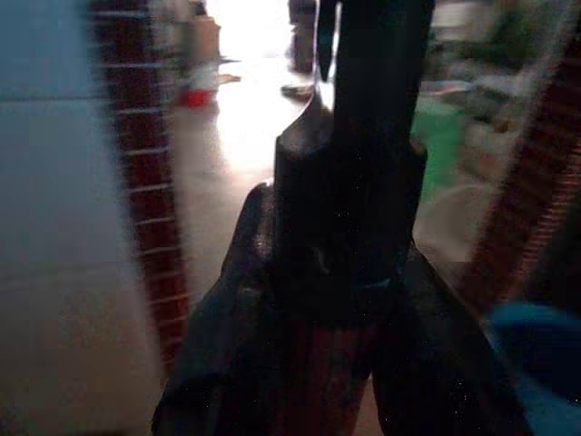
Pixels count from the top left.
Which is the more faraway one, the point at (82, 21) or the dark red handle? (Use "not visible" if it's out of view.) I think the point at (82, 21).
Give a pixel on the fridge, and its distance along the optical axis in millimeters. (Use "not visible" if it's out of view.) not visible
Find out if the point at (385, 414) is farther than 100 mm from the camera
Write 1 for yes and 0 for no. 0
